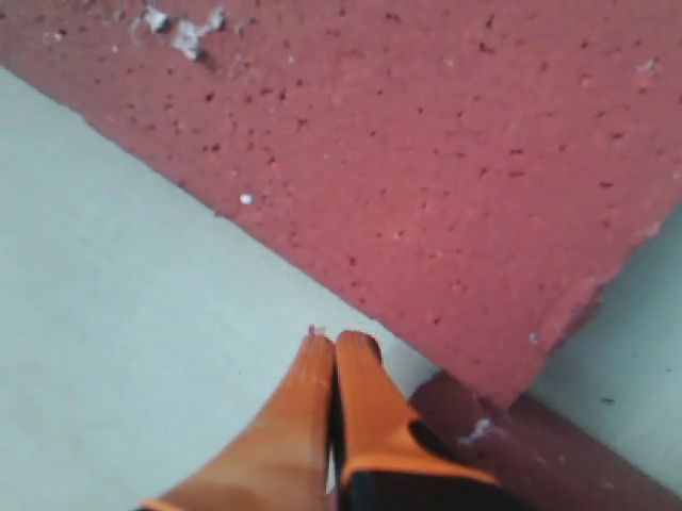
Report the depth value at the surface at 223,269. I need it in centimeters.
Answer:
16.8
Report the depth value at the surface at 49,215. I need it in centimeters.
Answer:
17.4
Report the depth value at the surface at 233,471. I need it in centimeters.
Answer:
6.6
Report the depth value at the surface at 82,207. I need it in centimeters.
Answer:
17.2
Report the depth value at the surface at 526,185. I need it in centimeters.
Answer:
10.3
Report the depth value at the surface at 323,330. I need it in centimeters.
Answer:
16.6
